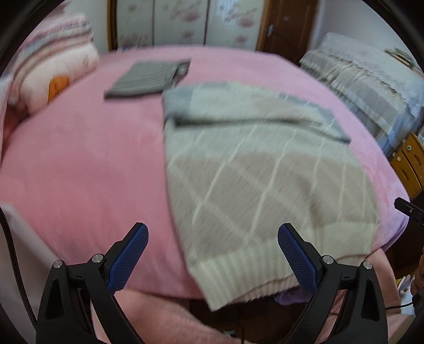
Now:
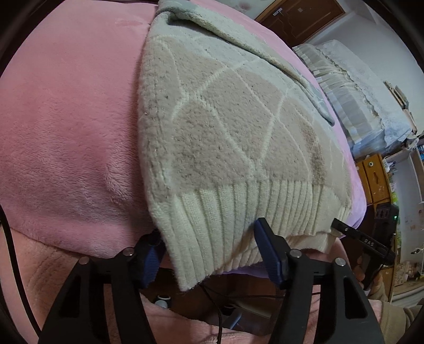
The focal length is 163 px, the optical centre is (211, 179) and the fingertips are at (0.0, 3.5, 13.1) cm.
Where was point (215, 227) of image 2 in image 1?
[227, 274]
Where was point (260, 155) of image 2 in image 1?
[252, 227]
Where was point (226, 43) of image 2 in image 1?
[223, 128]
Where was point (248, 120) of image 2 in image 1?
[243, 204]
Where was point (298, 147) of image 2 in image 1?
[291, 205]
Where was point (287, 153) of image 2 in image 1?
[277, 216]
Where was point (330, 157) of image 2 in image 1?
[340, 188]
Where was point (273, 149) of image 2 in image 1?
[262, 219]
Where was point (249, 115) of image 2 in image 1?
[243, 200]
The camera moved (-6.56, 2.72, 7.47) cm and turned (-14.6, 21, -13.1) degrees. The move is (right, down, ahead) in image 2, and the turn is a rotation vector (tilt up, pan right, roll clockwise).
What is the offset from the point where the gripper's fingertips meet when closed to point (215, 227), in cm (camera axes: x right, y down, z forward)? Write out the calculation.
Same point in image 1: (227, 274)
Lens distortion: large, but it mostly cancels out here
With the camera's turn undone = (227, 274) rotated by (14.6, -21, 13.1) degrees = (151, 222)
Parallax in x = 151 - 215 = -64 px
Pixels from centre = 151 - 211 = -60 px
Depth = (focal length * move right - pixels from centre * move ahead) / parallax = (163 * (-6.56) - (-60) * 7.47) / (-64) = (-1069.28 - (-448.2)) / (-64) = -621.08 / (-64) = 9.7 cm
Right of the camera = (x - centre x) * depth / focal length = (215 - 211) * 9.7 / 163 = 0.2 cm
Down from the camera = (y - centre y) * depth / focal length = (227 - 179) * 9.7 / 163 = 2.9 cm
From the fingertips = (right, down, depth) - fingertips = (0.2, 2.9, 9.7) - (0.0, 3.5, 13.1) = (0.2, -0.6, -3.4) cm
Between the fingers? maybe
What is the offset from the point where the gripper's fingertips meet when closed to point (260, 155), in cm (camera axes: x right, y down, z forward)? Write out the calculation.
Same point in image 1: (252, 227)
Lens distortion: small
With the camera's turn undone = (252, 227) rotated by (14.6, -21, 13.1) degrees = (184, 185)
Parallax in x = 184 - 260 = -76 px
Pixels from centre = 184 - 211 = -27 px
Depth = (focal length * move right - pixels from centre * move ahead) / parallax = (163 * (-6.56) - (-27) * 7.47) / (-76) = (-1069.28 - (-201.69)) / (-76) = -867.59 / (-76) = 11.4 cm
Right of the camera ≈ 3.6 cm
Down from the camera ≈ -1.7 cm
From the fingertips = (right, down, depth) - fingertips = (3.6, -1.7, 11.4) - (0.0, 3.5, 13.1) = (3.6, -5.2, -1.7) cm
Between the fingers? no
